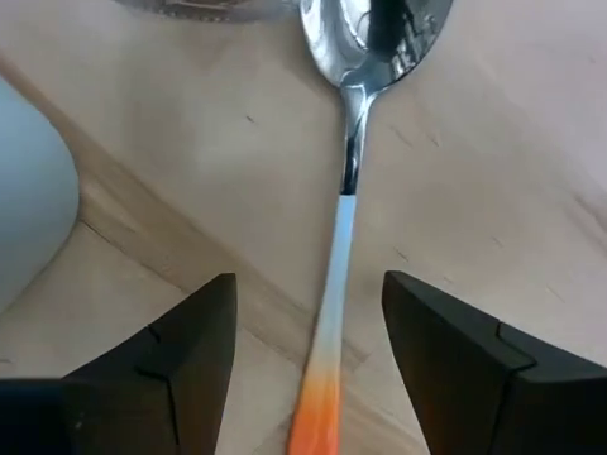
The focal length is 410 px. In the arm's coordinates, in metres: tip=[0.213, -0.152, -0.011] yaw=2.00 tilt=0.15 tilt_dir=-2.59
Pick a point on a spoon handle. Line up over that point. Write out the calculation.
Spoon handle: pixel (328, 341)
Spot straight below the gripper: (319, 296)
Gap right in the image ~ 0.003 m
Gap up in the image ~ -0.013 m
Image right, in the arm's axes = (cos(yaw), sin(yaw)) = (cos(2.00), sin(2.00)) = (-0.416, 0.909)
Image up, in the arm's axes = (-sin(yaw), cos(yaw)) = (-0.909, -0.416)
Move = gap right * image right + gap up * image up = 0.003 * (-0.416, 0.909) + (-0.013) * (-0.909, -0.416) = (0.011, 0.008) m
Target = tip + move = (0.213, -0.152) + (0.011, 0.008) = (0.224, -0.144) m
Length of the move = sqrt(0.011**2 + 0.008**2) = 0.014 m
Lined up before the move (within 0.02 m)? 0.014 < 0.02, so yes
